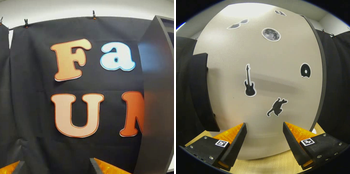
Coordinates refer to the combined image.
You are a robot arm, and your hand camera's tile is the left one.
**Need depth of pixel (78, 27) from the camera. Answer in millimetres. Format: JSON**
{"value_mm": 960}

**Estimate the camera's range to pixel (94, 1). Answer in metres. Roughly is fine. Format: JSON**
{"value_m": 1.23}

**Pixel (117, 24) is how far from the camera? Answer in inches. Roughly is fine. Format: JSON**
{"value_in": 37}

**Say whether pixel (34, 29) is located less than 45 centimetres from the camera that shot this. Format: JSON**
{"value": false}

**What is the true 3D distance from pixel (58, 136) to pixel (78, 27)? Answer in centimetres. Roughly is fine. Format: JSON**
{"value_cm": 93}

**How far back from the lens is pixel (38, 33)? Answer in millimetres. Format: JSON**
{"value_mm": 969}

